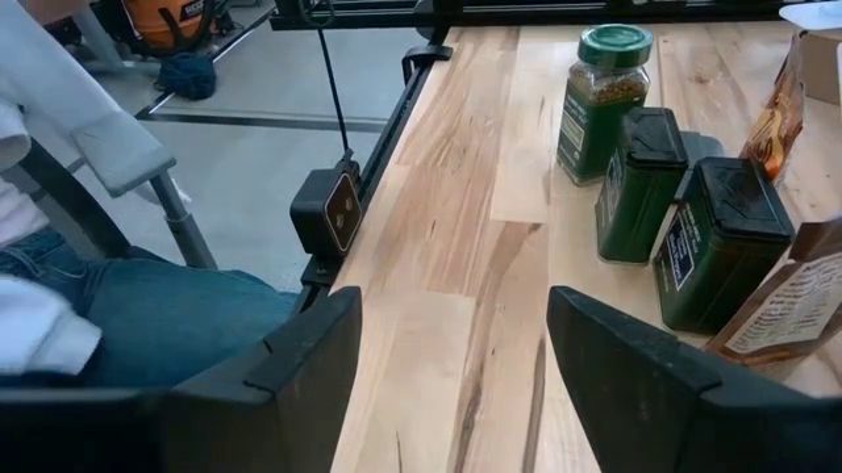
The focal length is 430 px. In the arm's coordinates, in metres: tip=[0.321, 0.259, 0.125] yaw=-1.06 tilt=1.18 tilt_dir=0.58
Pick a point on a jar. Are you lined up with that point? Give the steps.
Jar: at (607, 78)
Spot straight below the gripper: below the image
Offset right in the image ~ 0.106 m
Offset up in the image ~ 0.208 m
Image right, in the arm's axes = (cos(yaw), sin(yaw)) = (cos(-1.06), sin(-1.06)) = (0.489, -0.872)
Image up, in the arm's axes = (-sin(yaw), cos(yaw)) = (0.872, 0.489)
Move = offset right * image right + offset up * image up = 0.106 * (0.489, -0.872) + 0.208 * (0.872, 0.489) = (0.233, 0.009) m
New position = tip + move = (0.321, 0.259) + (0.233, 0.009) = (0.554, 0.268) m
Length of the move = sqrt(0.233**2 + 0.009**2) = 0.233 m
Lined up (within 0.02 m)? 0.233 >= 0.02, so no
